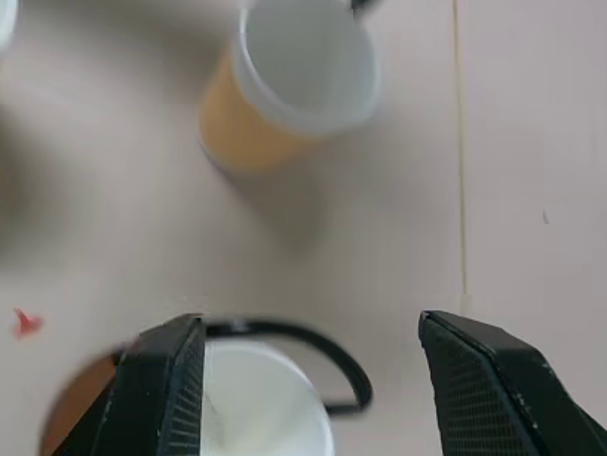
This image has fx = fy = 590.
Q1. Measure the straight-line distance from point column 462, row 428 to point column 558, row 211. Use millimeters. Leave out the unit.
A1. 431

Q2. What's the range from the camera to point column 270, row 254 in millimeters? Leave out the unit.
A2. 333

Q3. What's the distance from my viewpoint to point column 459, row 33 in millimeters? Leave out the unit.
A3. 466

Q4. Tell me how far into the scene point column 558, row 211 sits, measured from the camera. Use millimeters. Leave out the unit.
A4. 478

Q5. How far off is point column 462, row 428 from whoever took this picture in millimeters? Leave out the unit.
A5. 85

Q6. Length of the straight line joining point column 285, row 418 and point column 459, row 33 in millimeters? Leave out the unit.
A6. 347

